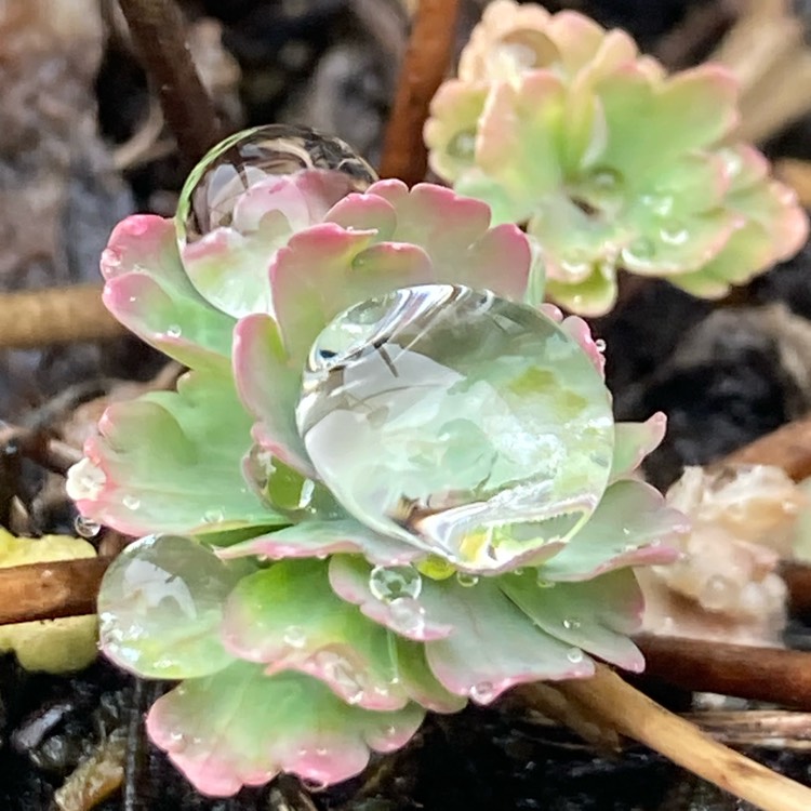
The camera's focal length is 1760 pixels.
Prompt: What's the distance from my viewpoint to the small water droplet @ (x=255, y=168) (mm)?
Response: About 53mm.

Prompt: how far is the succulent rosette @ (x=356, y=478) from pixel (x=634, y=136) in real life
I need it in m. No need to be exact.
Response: Straight line: 0.03m.

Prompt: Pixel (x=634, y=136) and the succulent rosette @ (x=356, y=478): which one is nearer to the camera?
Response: The succulent rosette @ (x=356, y=478), it seems.

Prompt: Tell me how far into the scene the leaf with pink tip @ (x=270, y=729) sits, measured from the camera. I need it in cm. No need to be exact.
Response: I'd say 4cm.

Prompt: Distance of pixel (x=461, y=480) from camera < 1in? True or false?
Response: False.

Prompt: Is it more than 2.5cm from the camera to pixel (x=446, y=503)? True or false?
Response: True.

